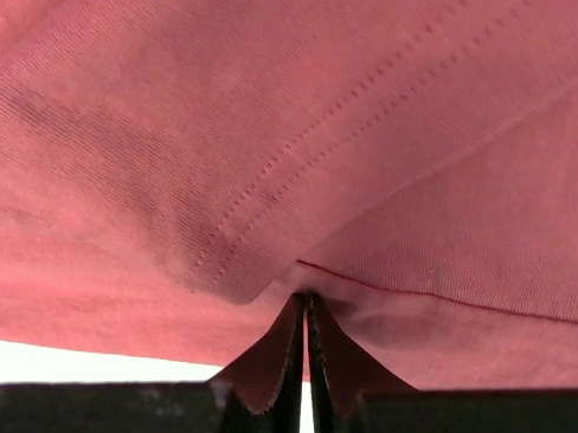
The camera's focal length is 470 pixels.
**Question:** How far into the scene is the spot at <438, 276>, counting from the camera?
**Answer:** Close to 5.1 inches.

**Question:** Depth to the spot at <304, 146>, please.
**Answer:** Its depth is about 4.3 inches.

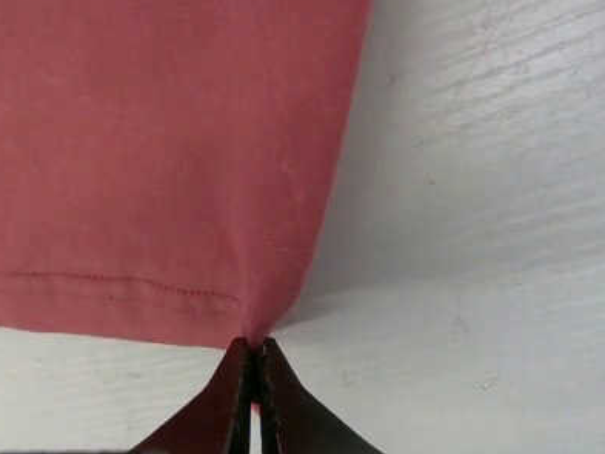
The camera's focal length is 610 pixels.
**Question:** How far into the scene is the spot at <74, 114>, counting from the camera?
**Answer:** Close to 5.6 inches.

**Question:** Depth to the spot at <553, 33>, please.
**Answer:** Its depth is about 5.0 inches.

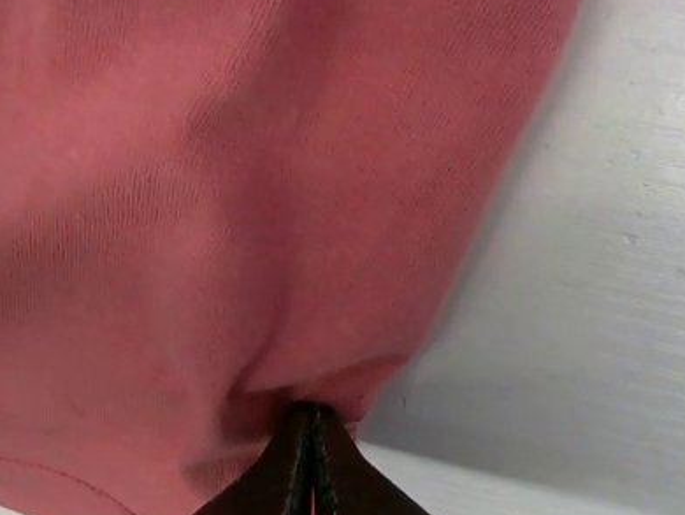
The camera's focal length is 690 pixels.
**Question:** How far into the scene is the spot at <641, 6>, counting from the camera?
**Answer:** Close to 3.8 inches.

**Question:** Depth to the spot at <281, 478>, please.
**Answer:** Its depth is about 3.9 inches.

